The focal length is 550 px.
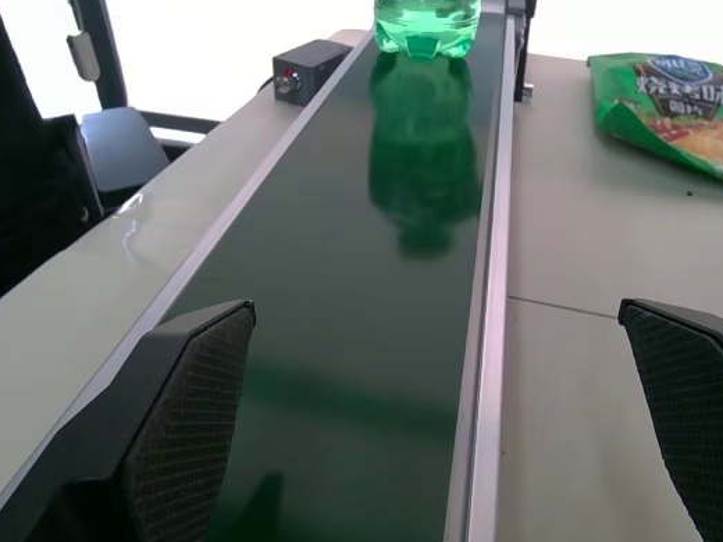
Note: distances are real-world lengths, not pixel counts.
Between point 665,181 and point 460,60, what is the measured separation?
0.162 metres

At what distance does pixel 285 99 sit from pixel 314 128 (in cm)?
22.5

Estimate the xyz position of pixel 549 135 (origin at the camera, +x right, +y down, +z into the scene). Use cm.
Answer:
(13.9, -10.0, 39.8)

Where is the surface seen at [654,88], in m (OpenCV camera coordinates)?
(0.229, -0.143, 0.413)

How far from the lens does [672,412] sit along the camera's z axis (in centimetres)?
8.4

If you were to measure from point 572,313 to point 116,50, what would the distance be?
0.978 m

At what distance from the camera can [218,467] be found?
82mm

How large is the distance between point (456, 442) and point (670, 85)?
415 mm

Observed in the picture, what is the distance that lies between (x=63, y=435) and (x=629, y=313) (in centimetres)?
9.1

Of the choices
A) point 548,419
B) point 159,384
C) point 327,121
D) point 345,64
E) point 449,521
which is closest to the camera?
point 159,384

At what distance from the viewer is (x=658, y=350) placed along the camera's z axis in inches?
3.48

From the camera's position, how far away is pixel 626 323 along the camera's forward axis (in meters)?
0.100

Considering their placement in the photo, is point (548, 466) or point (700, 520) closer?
point (700, 520)

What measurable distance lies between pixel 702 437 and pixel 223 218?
15.2 cm

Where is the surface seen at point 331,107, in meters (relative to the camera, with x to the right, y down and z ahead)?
(-0.014, -0.077, 0.258)

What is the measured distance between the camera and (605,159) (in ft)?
1.225

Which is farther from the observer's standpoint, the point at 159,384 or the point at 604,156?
the point at 604,156

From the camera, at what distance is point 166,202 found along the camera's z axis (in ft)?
1.049

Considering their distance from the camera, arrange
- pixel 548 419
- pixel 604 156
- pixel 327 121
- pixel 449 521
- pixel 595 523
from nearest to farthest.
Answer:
pixel 449 521, pixel 595 523, pixel 548 419, pixel 327 121, pixel 604 156

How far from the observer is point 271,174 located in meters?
0.211

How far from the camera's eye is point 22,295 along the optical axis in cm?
26.0

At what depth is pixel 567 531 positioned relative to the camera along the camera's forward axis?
0.166 metres
